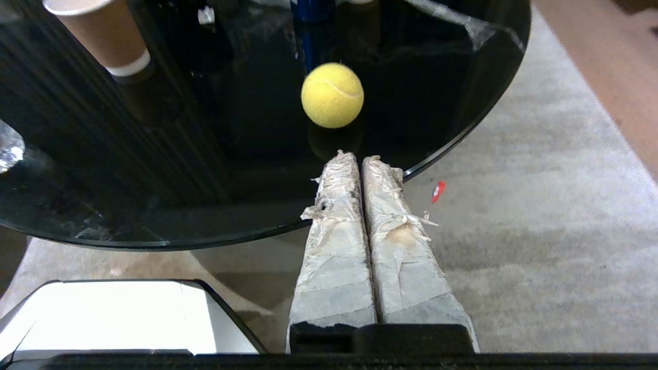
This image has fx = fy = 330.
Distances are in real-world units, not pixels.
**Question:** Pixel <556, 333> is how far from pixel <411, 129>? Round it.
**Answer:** 0.56 m

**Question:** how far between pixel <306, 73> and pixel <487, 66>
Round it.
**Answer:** 0.22 m

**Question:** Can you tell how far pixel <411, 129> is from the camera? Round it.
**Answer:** 0.36 m

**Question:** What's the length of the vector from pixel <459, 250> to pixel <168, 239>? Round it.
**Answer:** 0.61 m

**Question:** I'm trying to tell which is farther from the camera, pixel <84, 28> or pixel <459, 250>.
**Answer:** Pixel <459, 250>

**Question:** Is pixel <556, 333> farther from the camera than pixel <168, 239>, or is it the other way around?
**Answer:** Pixel <556, 333>

